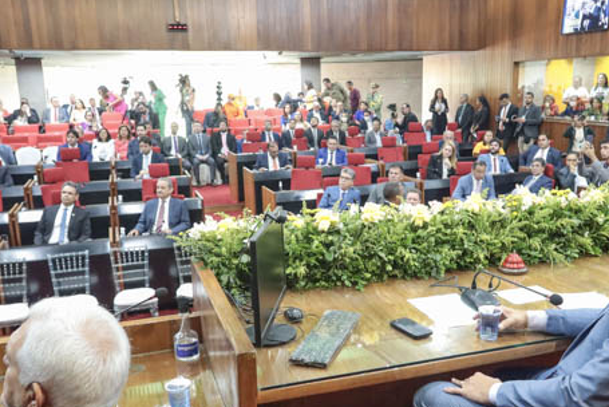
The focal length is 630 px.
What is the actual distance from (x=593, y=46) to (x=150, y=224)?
27.3 ft

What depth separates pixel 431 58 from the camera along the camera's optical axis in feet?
52.3

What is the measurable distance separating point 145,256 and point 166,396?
2673mm

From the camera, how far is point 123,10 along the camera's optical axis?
11.2 meters

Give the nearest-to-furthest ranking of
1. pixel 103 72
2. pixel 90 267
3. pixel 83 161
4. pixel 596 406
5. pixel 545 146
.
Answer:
pixel 596 406 → pixel 90 267 → pixel 545 146 → pixel 83 161 → pixel 103 72

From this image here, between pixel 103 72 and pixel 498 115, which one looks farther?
pixel 103 72

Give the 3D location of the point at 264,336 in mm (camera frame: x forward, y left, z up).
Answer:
(2176, 135, -469)

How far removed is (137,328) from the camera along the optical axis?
8.84ft

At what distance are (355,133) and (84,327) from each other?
11.6 metres

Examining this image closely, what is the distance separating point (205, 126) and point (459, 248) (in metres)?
10.1

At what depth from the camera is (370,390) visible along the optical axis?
9.17 ft

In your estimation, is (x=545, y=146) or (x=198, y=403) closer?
(x=198, y=403)

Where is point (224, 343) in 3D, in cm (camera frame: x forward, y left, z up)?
(199, 25, -45)

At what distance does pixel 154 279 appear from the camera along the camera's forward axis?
5.02 m

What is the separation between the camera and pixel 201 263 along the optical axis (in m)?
2.70

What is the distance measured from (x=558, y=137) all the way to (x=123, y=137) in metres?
7.53

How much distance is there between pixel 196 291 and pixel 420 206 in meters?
1.18

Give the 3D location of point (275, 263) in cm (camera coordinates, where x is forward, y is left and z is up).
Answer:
(233, 10, -23)

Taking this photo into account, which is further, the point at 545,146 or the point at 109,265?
the point at 545,146

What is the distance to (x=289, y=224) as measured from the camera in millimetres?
2876

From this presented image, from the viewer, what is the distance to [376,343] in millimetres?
2185

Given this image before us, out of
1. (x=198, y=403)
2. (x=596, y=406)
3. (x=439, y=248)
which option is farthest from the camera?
(x=439, y=248)

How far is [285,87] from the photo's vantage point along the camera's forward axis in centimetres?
1645
